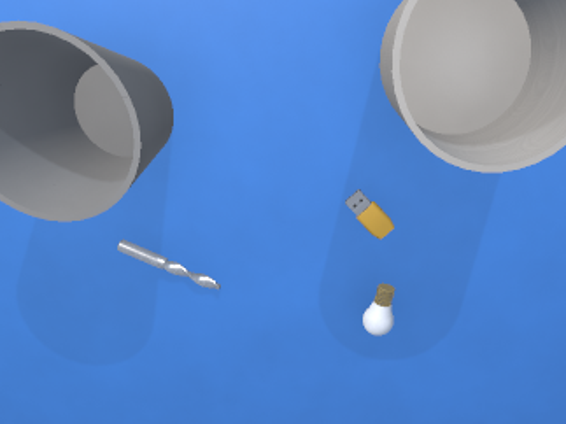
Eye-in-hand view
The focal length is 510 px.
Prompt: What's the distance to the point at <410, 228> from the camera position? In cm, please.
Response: ~32.3 cm

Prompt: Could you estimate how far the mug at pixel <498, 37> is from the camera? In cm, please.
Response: ~28.2 cm

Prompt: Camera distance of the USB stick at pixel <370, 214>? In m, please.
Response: ~0.317 m

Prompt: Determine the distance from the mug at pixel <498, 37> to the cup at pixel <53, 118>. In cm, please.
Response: ~25.2 cm

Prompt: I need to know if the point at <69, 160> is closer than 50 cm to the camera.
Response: yes

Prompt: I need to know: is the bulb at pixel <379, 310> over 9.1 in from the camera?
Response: yes

